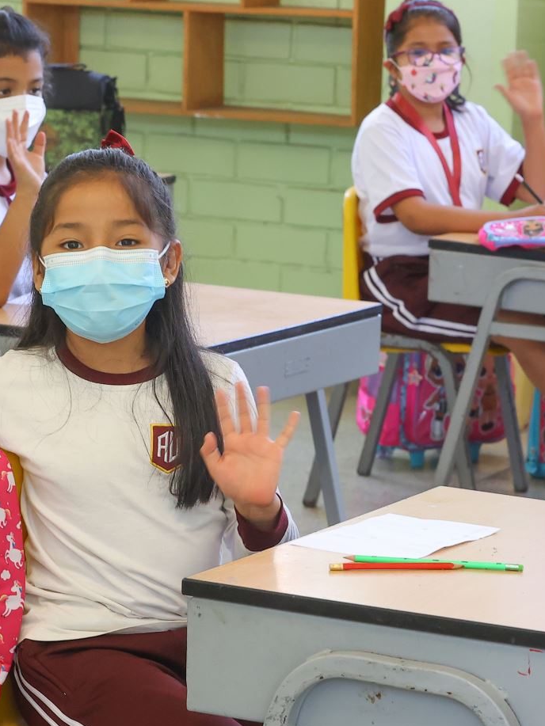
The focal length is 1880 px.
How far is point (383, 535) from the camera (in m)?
2.03
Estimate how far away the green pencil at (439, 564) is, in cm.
190.9
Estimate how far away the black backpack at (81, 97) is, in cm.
546.1
